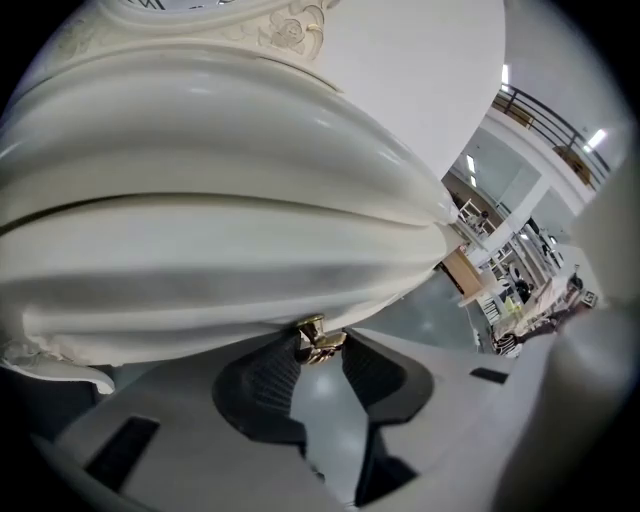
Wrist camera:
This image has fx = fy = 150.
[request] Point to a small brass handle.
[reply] (318, 339)
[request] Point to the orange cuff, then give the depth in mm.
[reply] This image doesn't seem to have an orange cuff in it.
